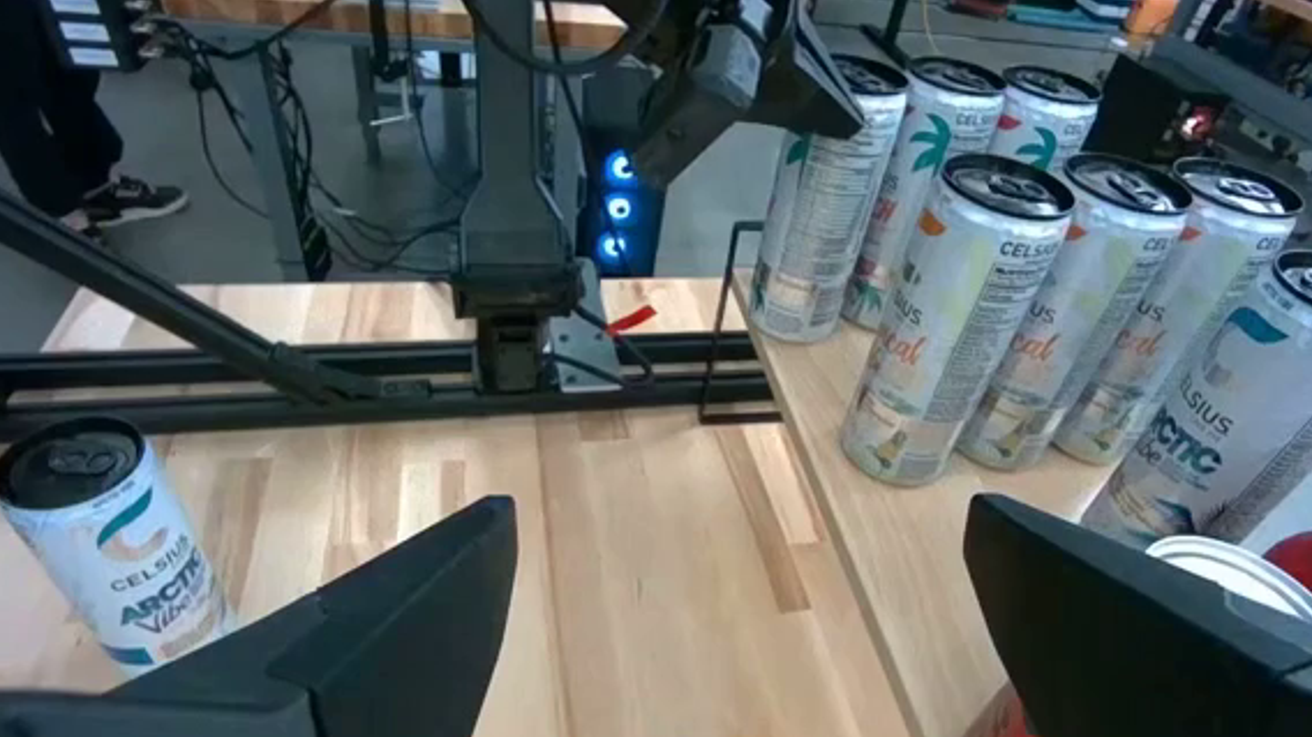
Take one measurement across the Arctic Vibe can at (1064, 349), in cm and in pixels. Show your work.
Real size: about 15.6 cm
Edge pixels: (1019, 467), (1136, 164)
Apparent size = sqrt((1136 - 1019)^2 + (467 - 164)^2) = 325 px
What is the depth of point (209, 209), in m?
2.133
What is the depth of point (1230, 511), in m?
0.305
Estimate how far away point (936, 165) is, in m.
0.405
